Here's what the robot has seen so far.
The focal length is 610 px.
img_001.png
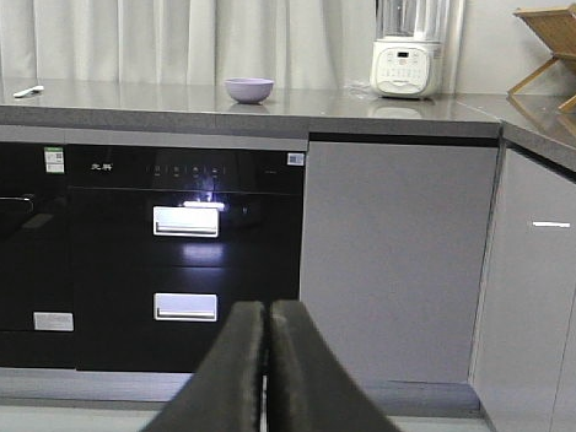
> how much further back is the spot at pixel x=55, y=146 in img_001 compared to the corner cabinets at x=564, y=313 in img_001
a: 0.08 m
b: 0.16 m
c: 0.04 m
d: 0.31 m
d
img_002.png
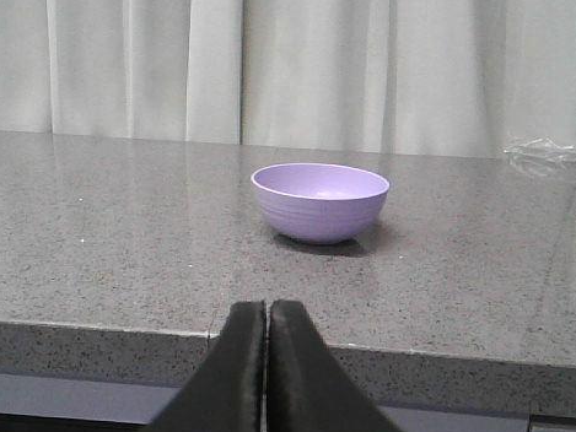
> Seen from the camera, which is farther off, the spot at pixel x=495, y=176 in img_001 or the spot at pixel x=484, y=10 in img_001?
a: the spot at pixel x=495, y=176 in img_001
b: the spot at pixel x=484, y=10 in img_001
b
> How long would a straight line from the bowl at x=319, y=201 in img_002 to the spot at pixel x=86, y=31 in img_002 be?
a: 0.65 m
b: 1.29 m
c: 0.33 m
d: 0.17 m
a
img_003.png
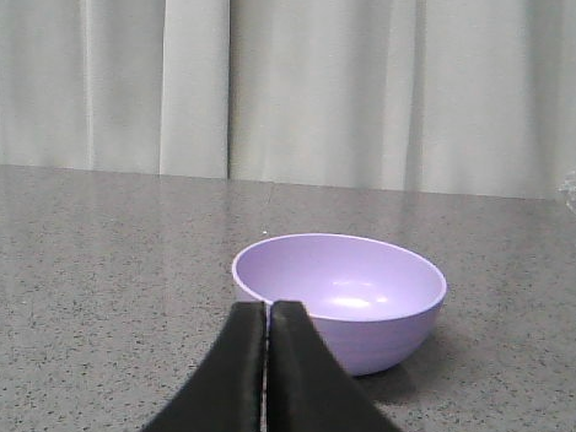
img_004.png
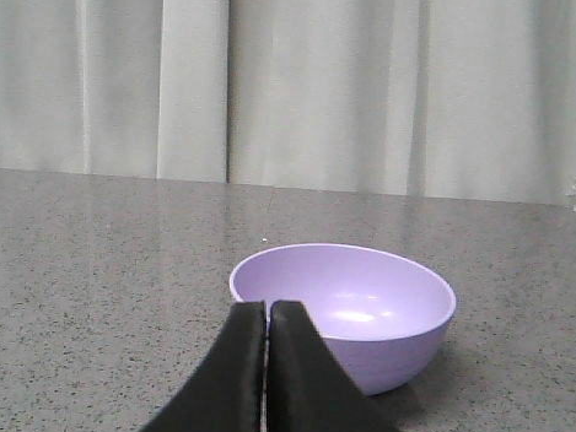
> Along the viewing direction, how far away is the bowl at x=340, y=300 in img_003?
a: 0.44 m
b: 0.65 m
a
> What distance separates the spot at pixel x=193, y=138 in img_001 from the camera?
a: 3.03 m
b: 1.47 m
b
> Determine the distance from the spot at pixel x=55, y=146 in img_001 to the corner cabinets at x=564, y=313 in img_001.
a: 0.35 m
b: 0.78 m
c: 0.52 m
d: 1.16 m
d
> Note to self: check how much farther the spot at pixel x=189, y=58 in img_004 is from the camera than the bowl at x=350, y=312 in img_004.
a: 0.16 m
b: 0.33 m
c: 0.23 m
b
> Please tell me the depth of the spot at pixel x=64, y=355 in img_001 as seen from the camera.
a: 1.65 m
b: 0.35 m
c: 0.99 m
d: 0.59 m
a
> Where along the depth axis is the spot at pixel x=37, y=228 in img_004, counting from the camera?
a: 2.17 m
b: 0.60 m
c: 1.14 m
b
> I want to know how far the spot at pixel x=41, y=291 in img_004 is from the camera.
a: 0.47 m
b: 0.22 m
a
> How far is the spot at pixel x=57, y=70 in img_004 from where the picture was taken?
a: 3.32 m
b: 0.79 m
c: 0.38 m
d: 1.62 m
b
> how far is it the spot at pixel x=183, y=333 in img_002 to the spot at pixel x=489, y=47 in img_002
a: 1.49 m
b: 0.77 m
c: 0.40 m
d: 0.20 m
b
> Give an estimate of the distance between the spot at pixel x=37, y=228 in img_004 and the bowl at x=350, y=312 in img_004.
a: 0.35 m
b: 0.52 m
a
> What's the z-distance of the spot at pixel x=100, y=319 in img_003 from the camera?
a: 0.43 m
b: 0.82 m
a
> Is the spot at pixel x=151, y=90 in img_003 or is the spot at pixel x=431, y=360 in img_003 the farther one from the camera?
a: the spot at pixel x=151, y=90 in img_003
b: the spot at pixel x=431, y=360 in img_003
a
